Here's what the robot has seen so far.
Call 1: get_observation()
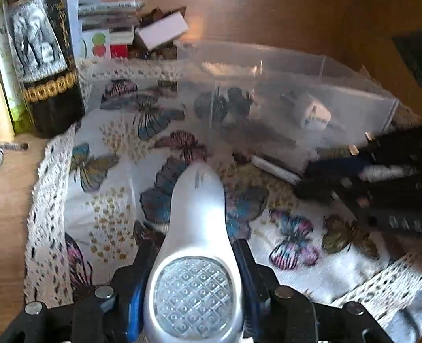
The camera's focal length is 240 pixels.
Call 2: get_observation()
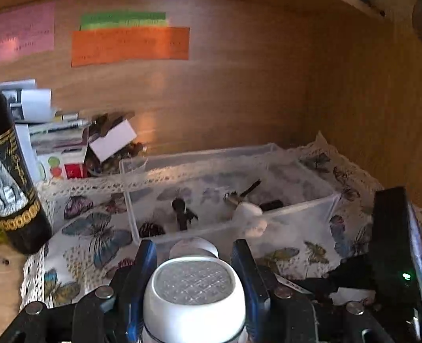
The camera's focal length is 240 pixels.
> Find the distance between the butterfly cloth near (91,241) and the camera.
I'd estimate 10.5 in.
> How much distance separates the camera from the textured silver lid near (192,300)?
It's 3.0 in away.
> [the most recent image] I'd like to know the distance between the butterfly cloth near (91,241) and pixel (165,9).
I get 15.0 in.
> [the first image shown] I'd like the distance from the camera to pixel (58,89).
Maybe 8.0 in.
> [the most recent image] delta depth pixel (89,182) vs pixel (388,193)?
Pixel (89,182) is 6.8 in farther back.
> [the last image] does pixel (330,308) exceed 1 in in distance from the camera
Yes
